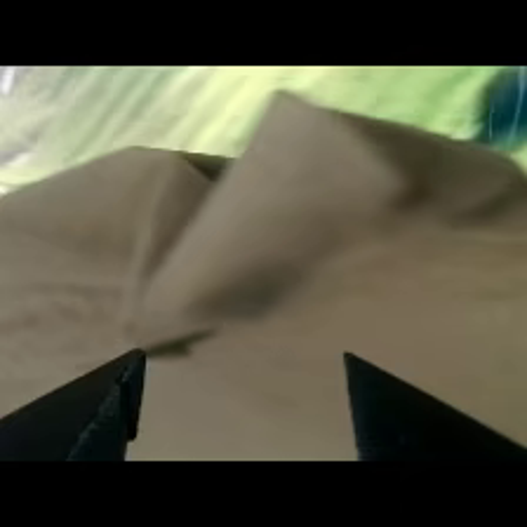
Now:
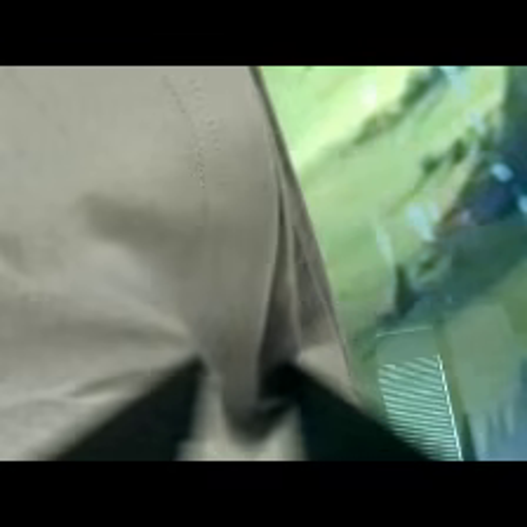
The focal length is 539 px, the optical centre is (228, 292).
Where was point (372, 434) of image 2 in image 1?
on the gripper
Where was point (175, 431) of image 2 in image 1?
on the gripper
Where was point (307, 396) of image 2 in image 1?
on the gripper
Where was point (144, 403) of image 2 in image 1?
on the gripper
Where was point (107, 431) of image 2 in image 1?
on the gripper
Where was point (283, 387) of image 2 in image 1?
on the gripper
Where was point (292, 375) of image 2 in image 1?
on the gripper
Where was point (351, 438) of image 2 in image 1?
on the gripper
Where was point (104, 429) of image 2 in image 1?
on the gripper
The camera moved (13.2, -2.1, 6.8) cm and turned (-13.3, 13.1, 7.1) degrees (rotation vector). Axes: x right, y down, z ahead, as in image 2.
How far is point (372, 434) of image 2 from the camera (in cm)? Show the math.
Match in image 1: it moves with the camera, so can't triangulate
Depth ≈ 11.0 cm
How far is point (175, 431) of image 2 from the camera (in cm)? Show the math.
Match in image 1: it moves with the camera, so can't triangulate
Depth ≈ 11.0 cm
